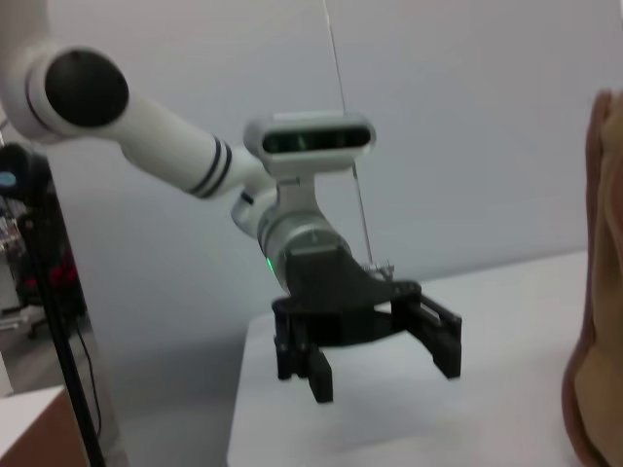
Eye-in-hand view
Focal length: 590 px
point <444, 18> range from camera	82.7cm.
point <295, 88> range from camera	83.8cm.
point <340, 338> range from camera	42.9cm.
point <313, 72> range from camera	83.4cm.
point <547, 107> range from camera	86.3cm.
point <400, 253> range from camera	89.8cm.
